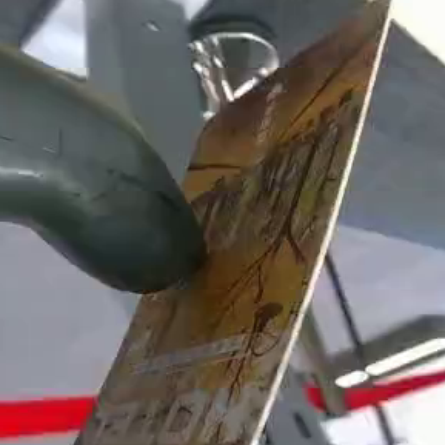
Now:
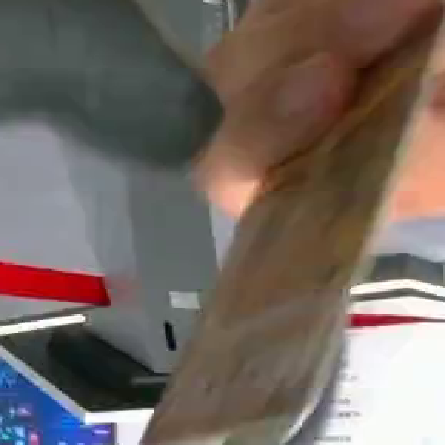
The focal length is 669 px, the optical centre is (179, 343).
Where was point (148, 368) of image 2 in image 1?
out of view
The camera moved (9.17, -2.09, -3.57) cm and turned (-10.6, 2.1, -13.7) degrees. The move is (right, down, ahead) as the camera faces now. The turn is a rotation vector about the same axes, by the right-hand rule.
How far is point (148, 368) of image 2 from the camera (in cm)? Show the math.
In image 1: out of view, so can't triangulate
Depth by eye ≈ 106.0 cm
